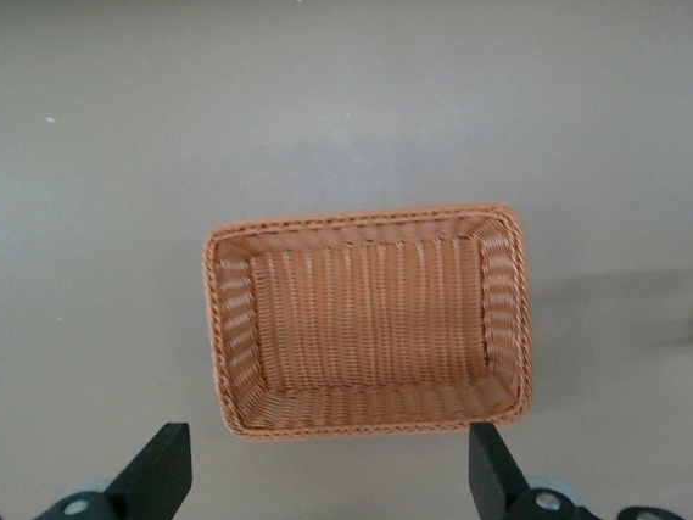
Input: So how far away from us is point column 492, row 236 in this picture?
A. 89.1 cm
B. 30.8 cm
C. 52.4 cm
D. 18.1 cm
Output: C. 52.4 cm
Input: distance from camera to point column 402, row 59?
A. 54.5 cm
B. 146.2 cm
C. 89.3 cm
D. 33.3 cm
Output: A. 54.5 cm
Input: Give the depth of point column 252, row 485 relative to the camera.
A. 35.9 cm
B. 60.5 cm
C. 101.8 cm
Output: B. 60.5 cm
